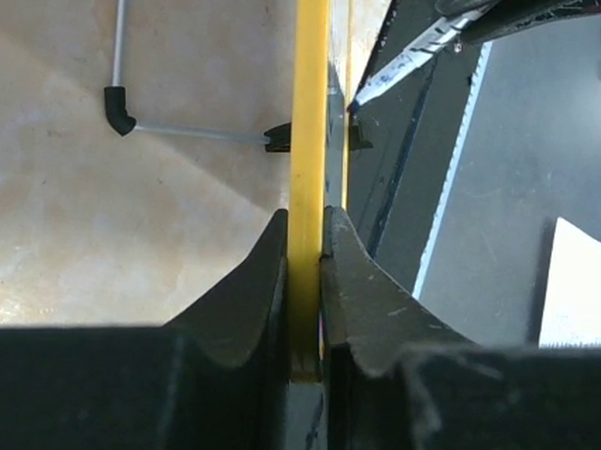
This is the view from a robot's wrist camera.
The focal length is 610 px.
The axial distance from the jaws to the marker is 116 mm.
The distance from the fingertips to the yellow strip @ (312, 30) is 55 mm.
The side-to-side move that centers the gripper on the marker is 56 mm right.
